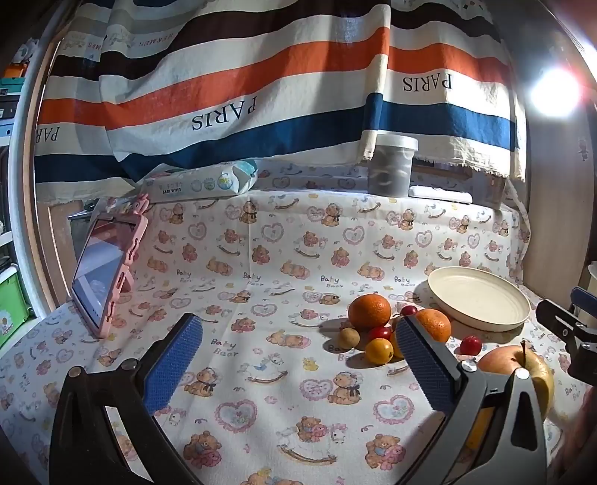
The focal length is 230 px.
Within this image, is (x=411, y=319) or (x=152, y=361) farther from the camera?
(x=411, y=319)

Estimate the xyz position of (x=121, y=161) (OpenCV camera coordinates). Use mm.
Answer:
(-365, -183, 347)

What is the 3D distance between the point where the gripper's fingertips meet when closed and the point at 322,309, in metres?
0.19

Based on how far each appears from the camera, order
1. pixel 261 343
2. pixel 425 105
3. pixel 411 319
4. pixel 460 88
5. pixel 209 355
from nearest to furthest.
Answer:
pixel 411 319 < pixel 209 355 < pixel 261 343 < pixel 460 88 < pixel 425 105

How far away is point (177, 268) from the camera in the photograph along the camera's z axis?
388 mm

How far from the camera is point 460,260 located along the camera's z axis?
1.227 ft

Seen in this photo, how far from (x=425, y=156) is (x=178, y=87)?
0.48 metres

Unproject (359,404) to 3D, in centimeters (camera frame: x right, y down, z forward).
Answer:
(5.3, 13.3, 15.7)

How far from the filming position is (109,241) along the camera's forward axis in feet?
0.95

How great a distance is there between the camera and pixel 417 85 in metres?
0.33

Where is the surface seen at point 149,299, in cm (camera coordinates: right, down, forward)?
(-24.9, 8.5, 32.3)

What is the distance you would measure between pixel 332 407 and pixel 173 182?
15.19 inches

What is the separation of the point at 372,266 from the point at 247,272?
0.711 ft

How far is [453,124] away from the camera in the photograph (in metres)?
0.29

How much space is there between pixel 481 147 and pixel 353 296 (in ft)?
1.19

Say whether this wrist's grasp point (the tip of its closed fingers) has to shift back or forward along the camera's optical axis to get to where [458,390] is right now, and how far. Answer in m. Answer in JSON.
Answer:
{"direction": "back", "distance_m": 0.080}

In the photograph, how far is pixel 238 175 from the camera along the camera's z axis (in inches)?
13.59

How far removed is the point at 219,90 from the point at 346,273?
1.300 ft

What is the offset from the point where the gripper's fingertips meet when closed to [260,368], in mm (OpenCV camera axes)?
(-36, 82, 70)

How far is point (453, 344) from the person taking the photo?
21.2cm

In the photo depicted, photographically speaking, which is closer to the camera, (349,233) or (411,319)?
(411,319)

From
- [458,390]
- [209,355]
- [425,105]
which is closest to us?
[458,390]

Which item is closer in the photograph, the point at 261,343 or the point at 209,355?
the point at 209,355

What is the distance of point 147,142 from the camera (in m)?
0.32

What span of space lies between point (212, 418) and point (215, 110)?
1.420ft

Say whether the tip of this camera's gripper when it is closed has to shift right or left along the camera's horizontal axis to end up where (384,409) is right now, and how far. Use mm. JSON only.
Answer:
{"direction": "right", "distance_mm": 74}

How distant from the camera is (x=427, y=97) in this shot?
0.33 meters
